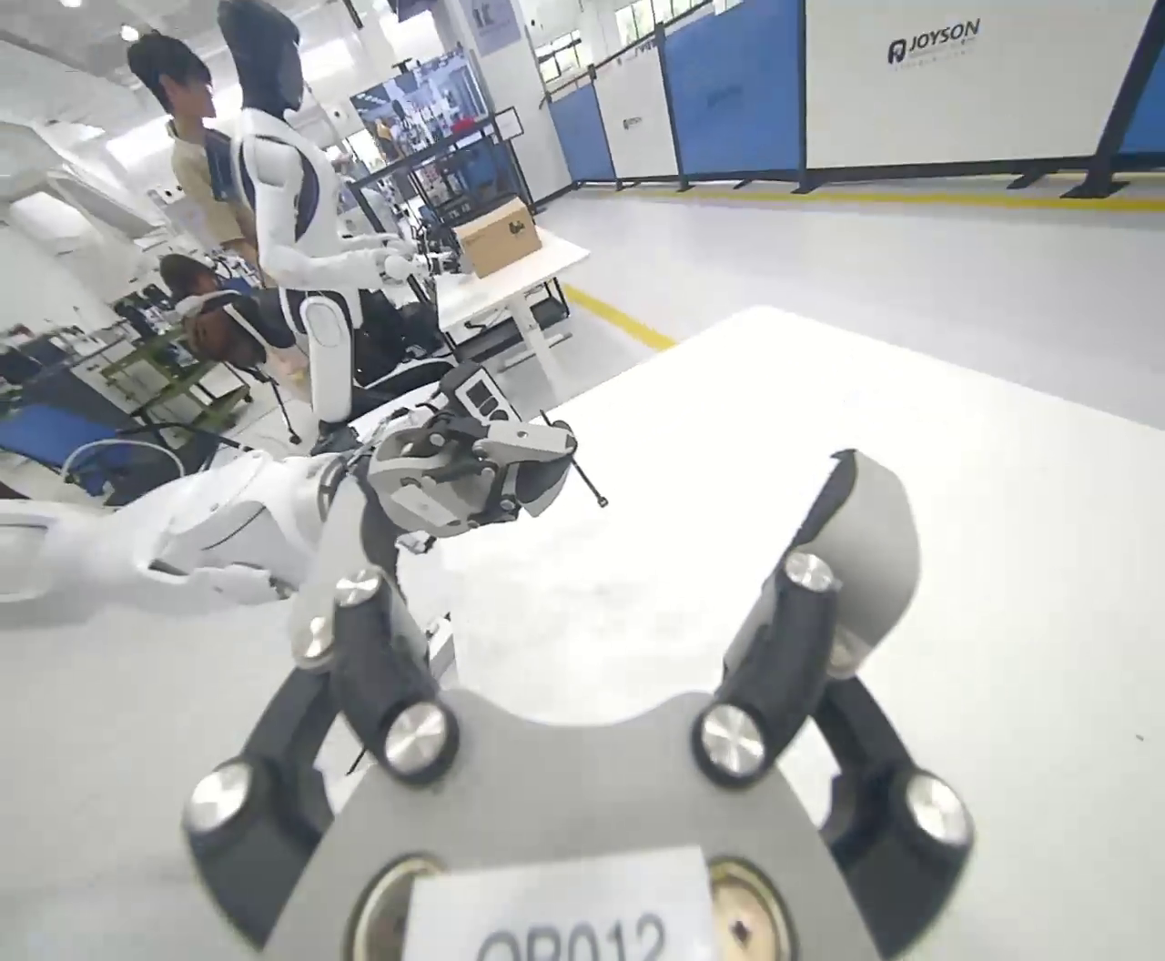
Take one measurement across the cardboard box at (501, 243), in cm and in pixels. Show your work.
Physical size ≈ 19.9 cm
Endpoints: (487, 213), (511, 262)
Apparent size = sqrt((511 - 487)^2 + (262 - 213)^2) = 55 px
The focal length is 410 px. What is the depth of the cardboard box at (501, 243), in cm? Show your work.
Depth = focal length * physical size / apparent size = 410 * 19.9 / 55 = 148.3 cm
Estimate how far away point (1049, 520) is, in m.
0.290
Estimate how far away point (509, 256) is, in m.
1.565
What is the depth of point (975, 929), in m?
0.184
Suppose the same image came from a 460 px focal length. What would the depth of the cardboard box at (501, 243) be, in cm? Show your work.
Depth = focal length * physical size / apparent size = 460 * 19.9 / 55 = 166.4 cm
